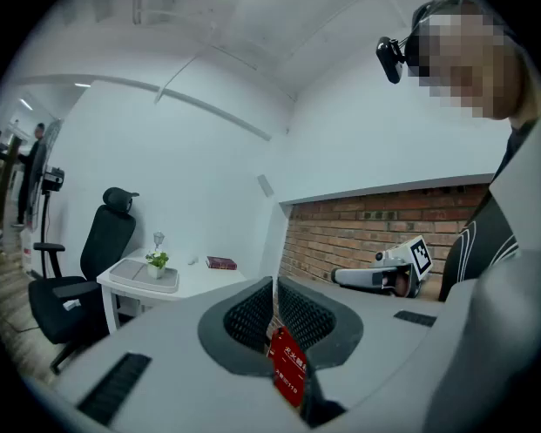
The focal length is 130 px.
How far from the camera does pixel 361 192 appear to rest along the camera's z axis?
2.153 feet

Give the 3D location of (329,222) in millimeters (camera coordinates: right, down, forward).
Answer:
(418, 44, 879)

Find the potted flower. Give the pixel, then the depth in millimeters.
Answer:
(155, 262), 466 millimeters

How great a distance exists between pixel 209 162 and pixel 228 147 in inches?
9.60

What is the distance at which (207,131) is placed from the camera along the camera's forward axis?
1.03 m

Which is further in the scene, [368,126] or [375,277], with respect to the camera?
[368,126]

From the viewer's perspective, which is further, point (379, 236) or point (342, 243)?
point (342, 243)

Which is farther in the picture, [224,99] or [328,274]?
[224,99]

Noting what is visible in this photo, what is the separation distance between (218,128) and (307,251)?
1377 millimetres

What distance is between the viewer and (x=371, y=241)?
60.3cm

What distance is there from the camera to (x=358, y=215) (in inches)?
27.82

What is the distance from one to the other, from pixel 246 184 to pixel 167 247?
0.88 meters

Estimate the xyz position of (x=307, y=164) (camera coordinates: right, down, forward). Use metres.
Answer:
(0.308, -0.441, 1.038)

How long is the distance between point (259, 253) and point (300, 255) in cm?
40.1

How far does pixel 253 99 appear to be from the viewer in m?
1.20

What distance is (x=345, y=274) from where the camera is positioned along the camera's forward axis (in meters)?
0.18

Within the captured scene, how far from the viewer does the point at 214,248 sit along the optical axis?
1079 mm

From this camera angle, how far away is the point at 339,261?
0.74 metres
